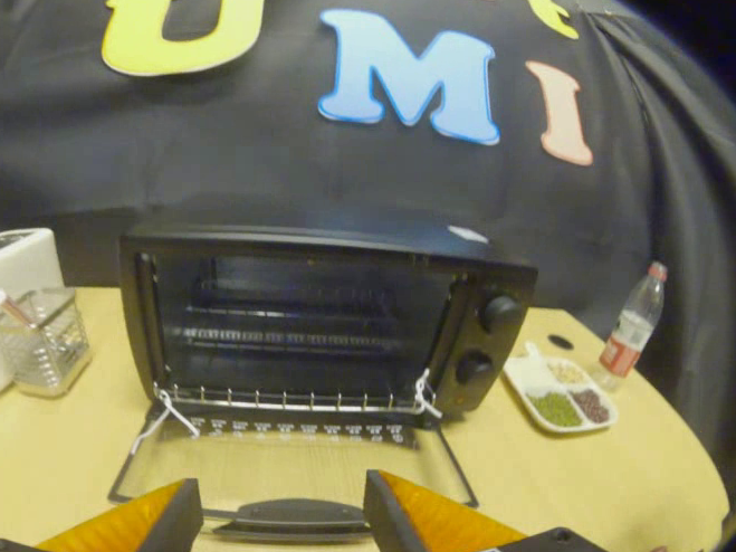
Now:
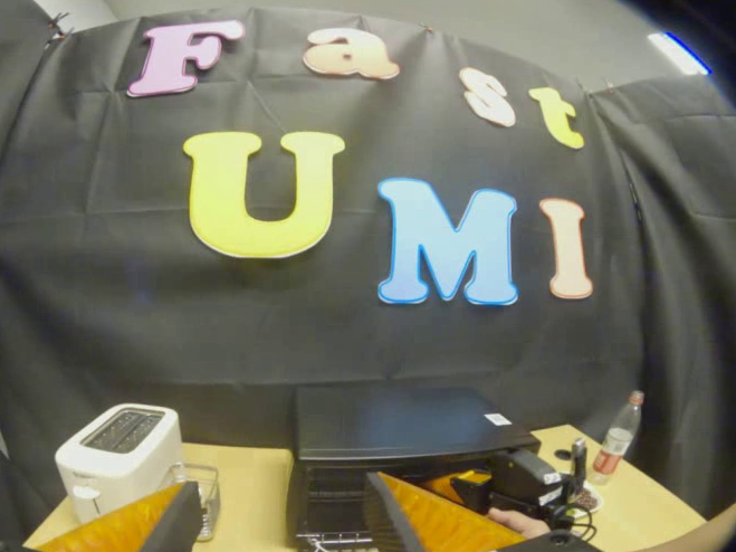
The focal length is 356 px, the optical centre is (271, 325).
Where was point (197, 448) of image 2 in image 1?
[93, 292]
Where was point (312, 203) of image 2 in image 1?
[236, 24]
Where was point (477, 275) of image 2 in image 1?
[446, 105]
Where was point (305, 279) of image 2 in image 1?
[229, 97]
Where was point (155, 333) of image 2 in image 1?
[56, 168]
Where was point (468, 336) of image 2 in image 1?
[437, 170]
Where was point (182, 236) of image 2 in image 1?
[93, 69]
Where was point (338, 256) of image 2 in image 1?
[271, 78]
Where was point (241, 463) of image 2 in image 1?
hidden
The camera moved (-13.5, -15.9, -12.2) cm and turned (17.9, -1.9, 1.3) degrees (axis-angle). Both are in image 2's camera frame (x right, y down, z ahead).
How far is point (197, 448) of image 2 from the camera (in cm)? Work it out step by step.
Same point in image 1: (93, 292)
Lens distortion: too large to triangulate
Depth by eye ≈ 72.3 cm
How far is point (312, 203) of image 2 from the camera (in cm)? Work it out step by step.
Same point in image 1: (236, 24)
Lens distortion: too large to triangulate
Depth by eye ≈ 67.7 cm
